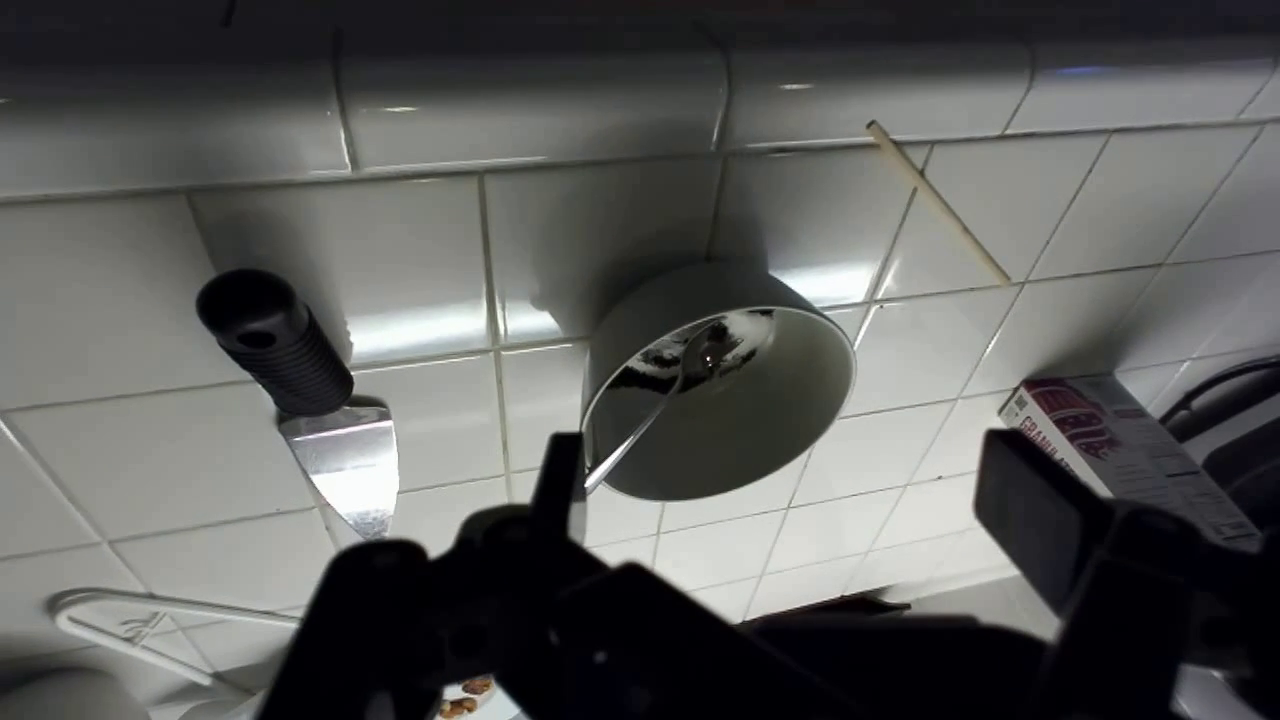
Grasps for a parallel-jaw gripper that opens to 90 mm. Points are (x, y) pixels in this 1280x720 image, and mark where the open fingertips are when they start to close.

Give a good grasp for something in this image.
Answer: [[197, 363], [377, 294]]

